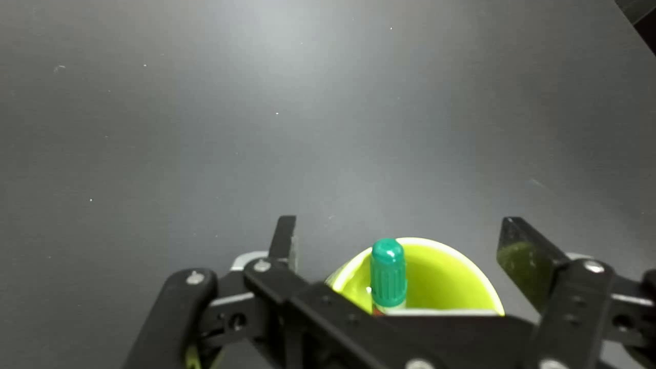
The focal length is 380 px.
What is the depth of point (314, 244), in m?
0.270
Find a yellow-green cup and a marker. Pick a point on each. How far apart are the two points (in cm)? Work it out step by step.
Yellow-green cup: at (449, 285), depth ≈ 19.6 cm
Marker: at (388, 258), depth ≈ 16.1 cm
Offset in the image plane ≈ 4.3 cm
Depth offset = 19.6 − 16.1 = 3.5 cm
Straight-line distance = √(offset in the image plane² + depth offset²) = √(4.3² + 3.5²) = 5.5 cm
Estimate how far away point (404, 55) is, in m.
0.325
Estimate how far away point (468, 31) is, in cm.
34.1
